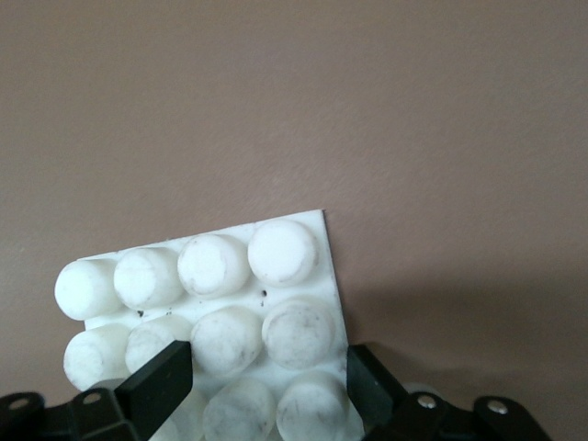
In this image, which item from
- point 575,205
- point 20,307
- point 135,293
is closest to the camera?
point 575,205

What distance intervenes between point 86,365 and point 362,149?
16.2cm

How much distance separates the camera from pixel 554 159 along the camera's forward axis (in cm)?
14.4

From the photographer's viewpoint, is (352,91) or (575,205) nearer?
(575,205)

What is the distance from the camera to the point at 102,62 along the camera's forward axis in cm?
20.8

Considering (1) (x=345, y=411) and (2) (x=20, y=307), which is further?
(2) (x=20, y=307)

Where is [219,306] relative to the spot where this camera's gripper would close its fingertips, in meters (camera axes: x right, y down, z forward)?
(-0.026, -0.020, 0.004)

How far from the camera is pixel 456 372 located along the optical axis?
0.497 ft

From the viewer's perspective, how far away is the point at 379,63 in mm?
167

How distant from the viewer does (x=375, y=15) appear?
0.17 metres

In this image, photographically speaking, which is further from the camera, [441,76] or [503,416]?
[441,76]

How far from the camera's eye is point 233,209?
0.594 feet

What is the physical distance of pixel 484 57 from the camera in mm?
155

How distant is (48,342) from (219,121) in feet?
0.53

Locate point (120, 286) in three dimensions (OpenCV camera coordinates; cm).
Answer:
(-8.2, 3.0, 16.6)

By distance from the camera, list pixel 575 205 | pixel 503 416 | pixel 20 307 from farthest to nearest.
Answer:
pixel 20 307 → pixel 575 205 → pixel 503 416

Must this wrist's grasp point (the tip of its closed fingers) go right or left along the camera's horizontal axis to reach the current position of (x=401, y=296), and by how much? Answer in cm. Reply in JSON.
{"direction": "right", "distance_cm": 5.8}

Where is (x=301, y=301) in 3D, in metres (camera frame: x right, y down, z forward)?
(0.002, 0.034, 0.151)

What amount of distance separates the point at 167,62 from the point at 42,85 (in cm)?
8.8

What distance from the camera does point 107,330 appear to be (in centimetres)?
17.2

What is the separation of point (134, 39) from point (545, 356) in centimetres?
25.9

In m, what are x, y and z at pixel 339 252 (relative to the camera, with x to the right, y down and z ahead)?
(0.020, 0.014, 0.167)

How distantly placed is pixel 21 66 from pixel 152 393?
0.23 meters

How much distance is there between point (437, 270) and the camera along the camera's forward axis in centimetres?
15.6

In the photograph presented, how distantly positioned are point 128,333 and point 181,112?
0.386ft

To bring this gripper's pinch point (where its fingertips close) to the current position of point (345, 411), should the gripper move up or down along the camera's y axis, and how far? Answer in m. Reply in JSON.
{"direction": "down", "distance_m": 0.019}

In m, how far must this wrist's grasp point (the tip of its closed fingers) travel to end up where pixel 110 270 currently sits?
0.09
